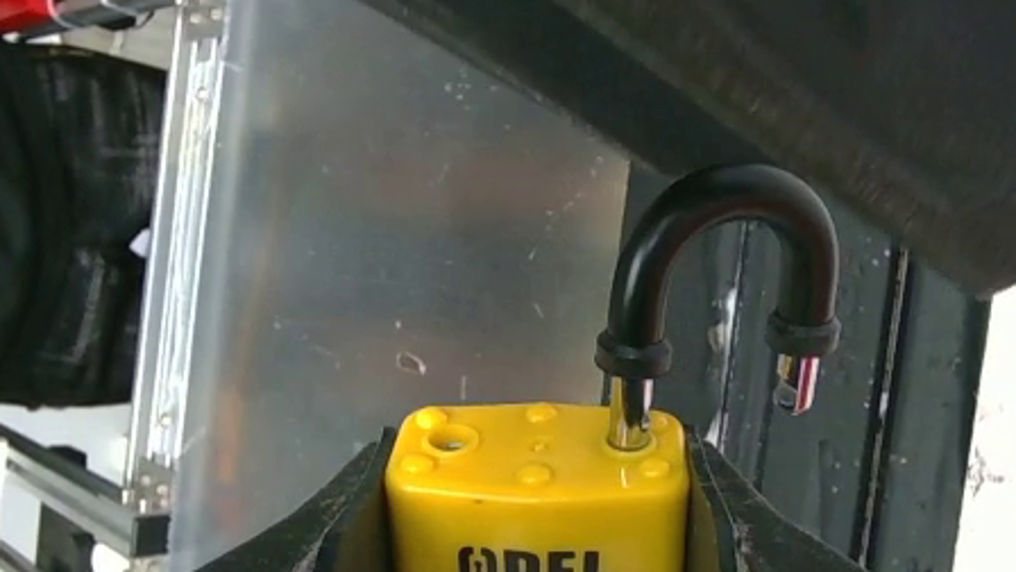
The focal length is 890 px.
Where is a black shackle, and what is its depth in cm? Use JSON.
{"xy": [729, 194], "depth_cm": 11.5}
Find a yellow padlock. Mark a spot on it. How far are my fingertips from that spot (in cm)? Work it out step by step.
Where the fingertips would meet: pixel (545, 465), depth ≈ 14.9 cm
Yellow padlock: pixel (538, 536), depth ≈ 12.2 cm
Ahead = object depth - fingertip depth = 12.2 - 14.9 = -2.7 cm
Right of the fingertips ≈ 0.0 cm
Down from the fingertips ≈ 0.6 cm
Straight-line distance = √(ahead² + right² + down²) = √((-2.7)² + 0.0² + 0.6²) = 2.8 cm
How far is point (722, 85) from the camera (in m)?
0.07
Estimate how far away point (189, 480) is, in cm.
64.2
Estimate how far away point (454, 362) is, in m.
0.47
